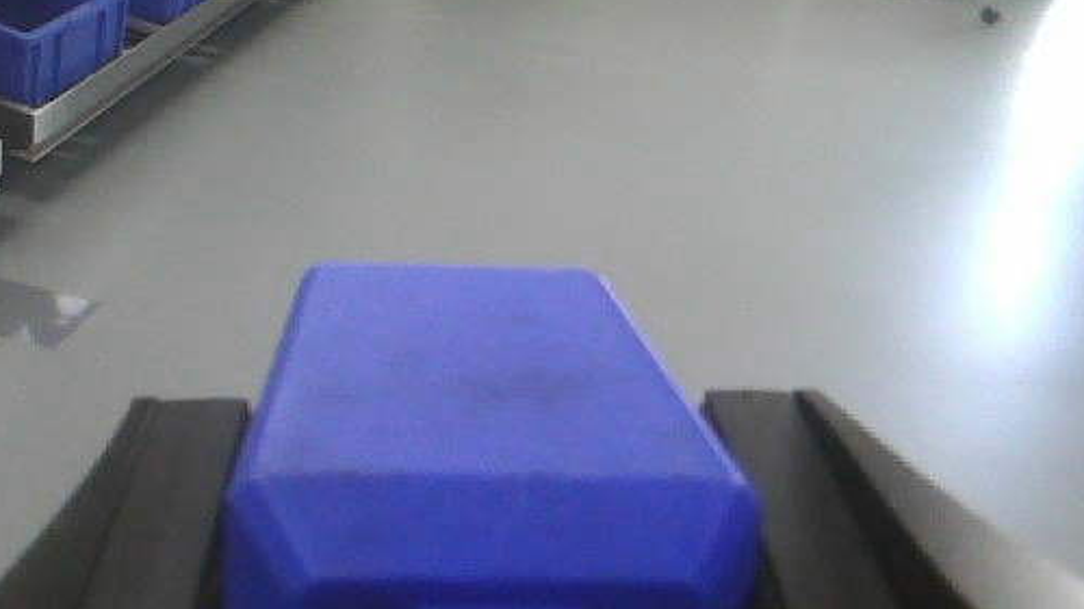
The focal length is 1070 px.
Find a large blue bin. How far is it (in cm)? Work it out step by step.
Position in the image: (488, 521)
Edges: (226, 499), (755, 499)
Span in pixels = 755 - 226 = 529 px
Real span ≈ 4.1 cm
Depth = focal length * real span / span in pixels = 1070 * 4.1 / 529 = 8.3 cm
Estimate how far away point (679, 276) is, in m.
2.00
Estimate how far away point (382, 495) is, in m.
0.08
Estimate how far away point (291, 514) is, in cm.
8.0
